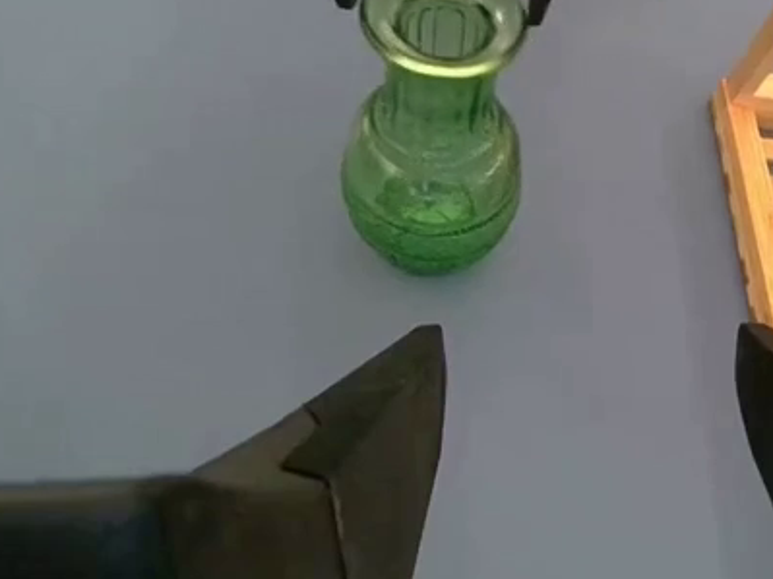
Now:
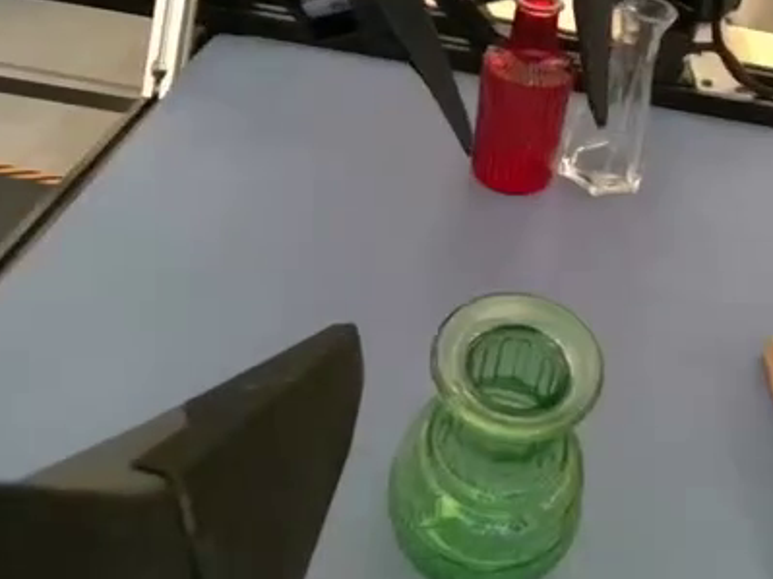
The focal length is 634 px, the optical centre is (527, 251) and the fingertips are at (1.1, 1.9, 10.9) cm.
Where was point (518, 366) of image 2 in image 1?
[450, 31]
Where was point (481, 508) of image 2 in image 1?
[423, 171]
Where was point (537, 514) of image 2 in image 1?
[478, 178]
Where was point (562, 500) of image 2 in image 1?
[503, 169]
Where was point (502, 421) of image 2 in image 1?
[435, 63]
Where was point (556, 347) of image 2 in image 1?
[482, 7]
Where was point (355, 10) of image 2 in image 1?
out of view
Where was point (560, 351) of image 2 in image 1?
[486, 10]
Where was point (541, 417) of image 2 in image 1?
[471, 59]
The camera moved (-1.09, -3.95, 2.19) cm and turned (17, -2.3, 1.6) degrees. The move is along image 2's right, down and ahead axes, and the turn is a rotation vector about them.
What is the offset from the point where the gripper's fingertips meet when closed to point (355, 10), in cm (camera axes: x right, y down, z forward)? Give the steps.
Same point in image 1: out of view, so can't triangulate
Estimated depth ≈ 26.2 cm
Right of the camera = (x − centre x) × depth / focal length = (355 − 527) × 26.2 / 634 = -7.1 cm
Down from the camera = (y − centre y) × depth / focal length = (10 − 251) × 26.2 / 634 = -10.0 cm
Offset = (right, down, depth) − fingertips = (-7.1, -10.0, 26.2) − (1.1, 1.9, 10.9) = (-8.2, -11.9, 15.3) cm
Would closing now pinch that exact spot? no
